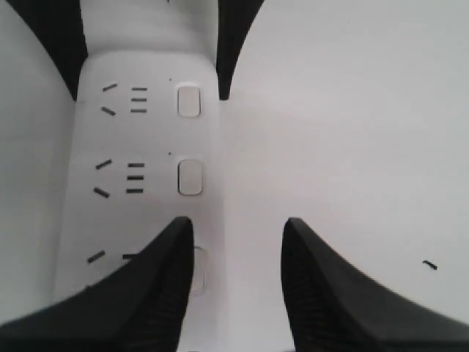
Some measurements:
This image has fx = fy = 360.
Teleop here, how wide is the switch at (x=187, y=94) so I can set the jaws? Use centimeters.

1.2

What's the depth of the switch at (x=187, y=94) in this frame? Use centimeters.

19.2

